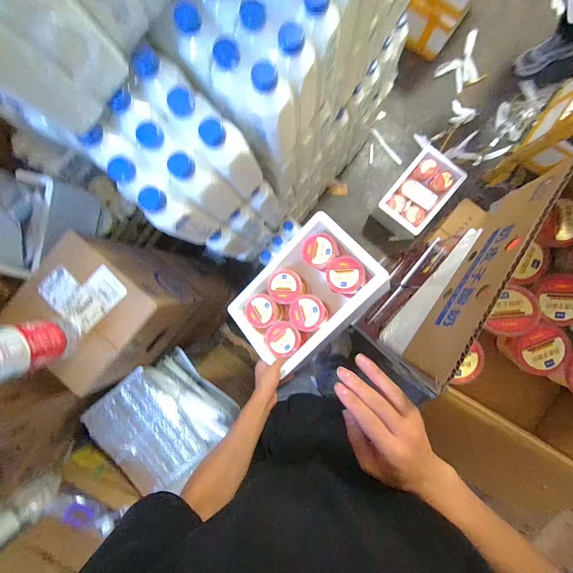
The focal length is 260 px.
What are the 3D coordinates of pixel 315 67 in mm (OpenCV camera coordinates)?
(49, -376, 446)

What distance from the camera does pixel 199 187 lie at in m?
0.445

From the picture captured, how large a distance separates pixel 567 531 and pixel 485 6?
1.984 m

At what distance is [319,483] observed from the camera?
408mm

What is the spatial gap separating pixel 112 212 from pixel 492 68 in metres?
1.817

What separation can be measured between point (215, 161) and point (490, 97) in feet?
5.218

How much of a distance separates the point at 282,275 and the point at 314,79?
1.306 feet

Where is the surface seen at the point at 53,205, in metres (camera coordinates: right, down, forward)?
(-0.584, -0.202, 0.650)

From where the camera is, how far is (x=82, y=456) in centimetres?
78.6

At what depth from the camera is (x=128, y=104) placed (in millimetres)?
419

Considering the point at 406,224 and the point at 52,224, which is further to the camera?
the point at 406,224

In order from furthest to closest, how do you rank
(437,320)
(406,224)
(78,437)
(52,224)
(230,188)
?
(406,224) > (78,437) > (52,224) > (230,188) > (437,320)

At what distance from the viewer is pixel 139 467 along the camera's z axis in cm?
73.4

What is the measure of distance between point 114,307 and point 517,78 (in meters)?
1.906

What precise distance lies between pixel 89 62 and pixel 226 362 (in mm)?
1072

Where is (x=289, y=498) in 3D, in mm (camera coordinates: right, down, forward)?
(5, 326, 400)

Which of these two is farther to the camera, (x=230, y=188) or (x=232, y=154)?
(x=230, y=188)

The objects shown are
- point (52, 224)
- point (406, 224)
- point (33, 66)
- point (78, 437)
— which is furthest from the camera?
point (406, 224)

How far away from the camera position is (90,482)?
775 mm

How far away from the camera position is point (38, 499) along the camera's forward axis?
31.16 inches

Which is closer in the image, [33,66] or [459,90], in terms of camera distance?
[33,66]

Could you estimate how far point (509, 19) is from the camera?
49.13 inches

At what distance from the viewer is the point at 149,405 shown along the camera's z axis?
2.361ft
